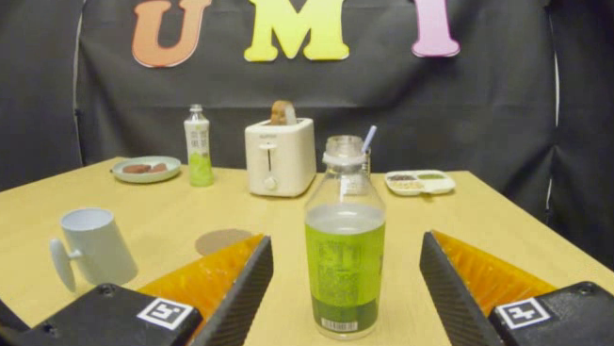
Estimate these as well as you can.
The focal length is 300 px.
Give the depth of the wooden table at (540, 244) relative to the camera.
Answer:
I'd say 12.4 in.
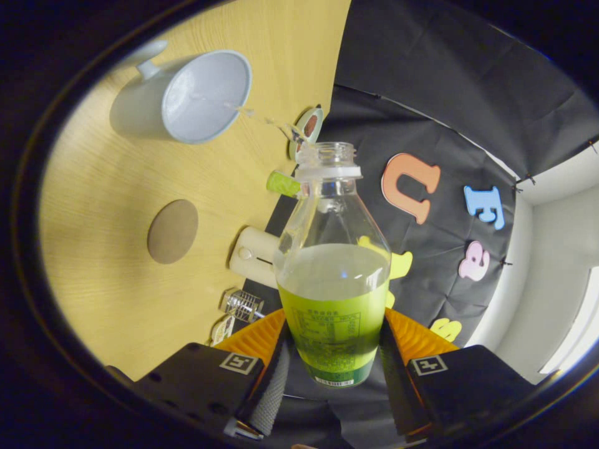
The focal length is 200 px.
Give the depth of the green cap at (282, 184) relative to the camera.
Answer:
I'd say 21.6 in.
